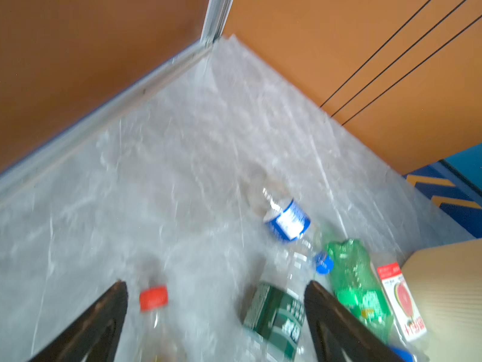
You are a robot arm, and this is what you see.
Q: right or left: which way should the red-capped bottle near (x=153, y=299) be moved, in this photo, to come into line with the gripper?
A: right
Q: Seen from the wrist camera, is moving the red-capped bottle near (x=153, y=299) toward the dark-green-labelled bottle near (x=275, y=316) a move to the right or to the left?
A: right
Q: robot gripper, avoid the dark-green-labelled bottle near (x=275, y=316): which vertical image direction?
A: up
